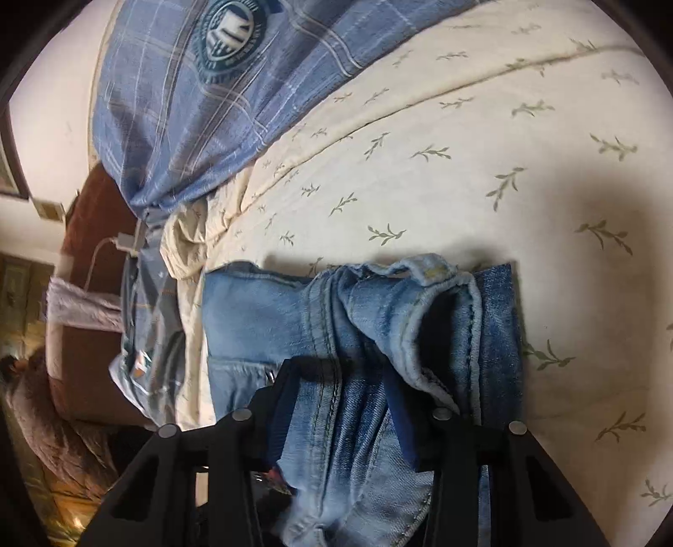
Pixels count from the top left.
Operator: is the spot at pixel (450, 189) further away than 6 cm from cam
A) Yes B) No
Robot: A
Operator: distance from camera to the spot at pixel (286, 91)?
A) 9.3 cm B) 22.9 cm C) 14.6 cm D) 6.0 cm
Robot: B
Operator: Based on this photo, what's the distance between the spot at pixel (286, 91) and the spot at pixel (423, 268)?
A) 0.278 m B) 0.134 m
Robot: A
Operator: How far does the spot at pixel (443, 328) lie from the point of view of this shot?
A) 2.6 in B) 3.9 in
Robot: B
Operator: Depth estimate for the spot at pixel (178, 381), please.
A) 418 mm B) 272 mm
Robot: A
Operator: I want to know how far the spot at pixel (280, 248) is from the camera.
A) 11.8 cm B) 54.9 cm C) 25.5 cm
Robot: C
